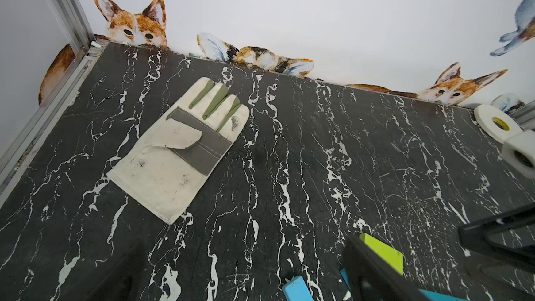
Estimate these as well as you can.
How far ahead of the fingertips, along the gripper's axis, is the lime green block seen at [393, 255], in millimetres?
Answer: 134 millimetres
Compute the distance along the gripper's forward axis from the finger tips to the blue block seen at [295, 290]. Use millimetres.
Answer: 87 millimetres
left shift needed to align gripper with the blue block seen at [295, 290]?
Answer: nope
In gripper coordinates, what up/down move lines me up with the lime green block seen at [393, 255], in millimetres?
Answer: down by 207 millimetres
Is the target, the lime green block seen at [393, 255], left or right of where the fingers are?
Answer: right
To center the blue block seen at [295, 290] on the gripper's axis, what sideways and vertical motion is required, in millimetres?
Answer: right by 65 millimetres and down by 200 millimetres
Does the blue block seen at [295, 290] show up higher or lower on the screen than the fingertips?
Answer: lower
